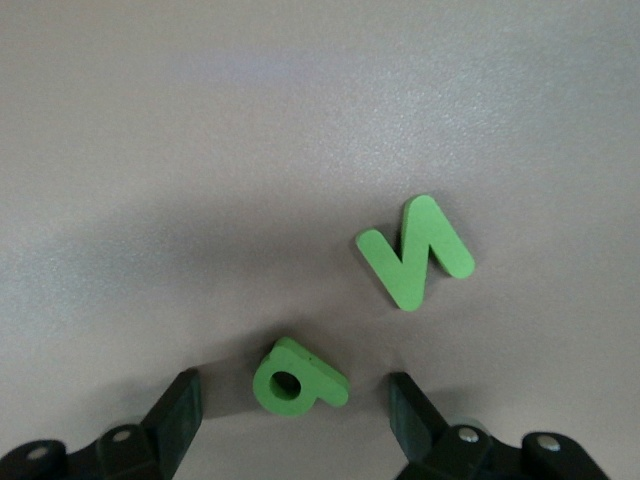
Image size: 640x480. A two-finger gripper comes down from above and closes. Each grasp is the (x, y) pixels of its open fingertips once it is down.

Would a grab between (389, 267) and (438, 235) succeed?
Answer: No

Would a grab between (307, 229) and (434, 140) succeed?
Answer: No

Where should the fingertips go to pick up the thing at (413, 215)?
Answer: [[351, 292], [478, 208]]

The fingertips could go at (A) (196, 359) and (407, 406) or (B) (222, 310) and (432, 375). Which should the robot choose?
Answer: A

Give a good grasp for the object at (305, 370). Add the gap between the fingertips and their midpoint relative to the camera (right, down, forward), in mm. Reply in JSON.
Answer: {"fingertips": [[262, 429], [336, 335]], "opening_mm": 47, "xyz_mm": [-9, 53, 143]}

